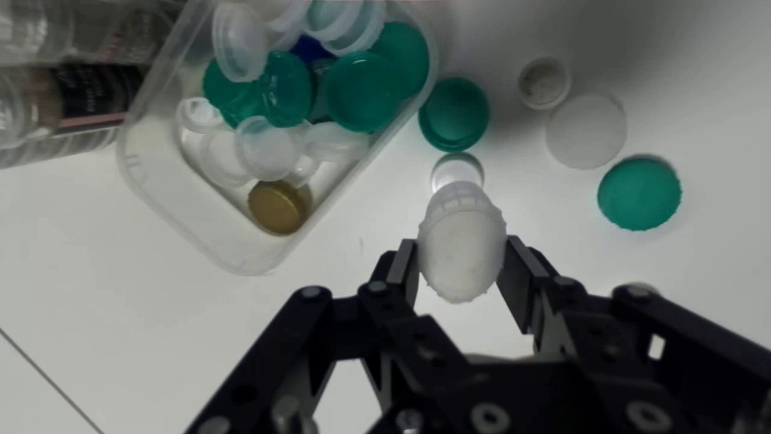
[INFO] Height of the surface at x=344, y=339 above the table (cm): 15
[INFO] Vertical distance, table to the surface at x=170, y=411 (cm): 0
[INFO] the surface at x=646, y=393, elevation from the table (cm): 18
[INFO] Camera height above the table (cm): 25
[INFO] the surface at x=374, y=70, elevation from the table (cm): 3
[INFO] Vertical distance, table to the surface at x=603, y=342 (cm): 16
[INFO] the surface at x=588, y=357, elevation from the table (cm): 17
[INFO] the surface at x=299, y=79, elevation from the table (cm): 3
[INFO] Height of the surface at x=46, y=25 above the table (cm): 11
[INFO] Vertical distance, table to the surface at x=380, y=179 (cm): 0
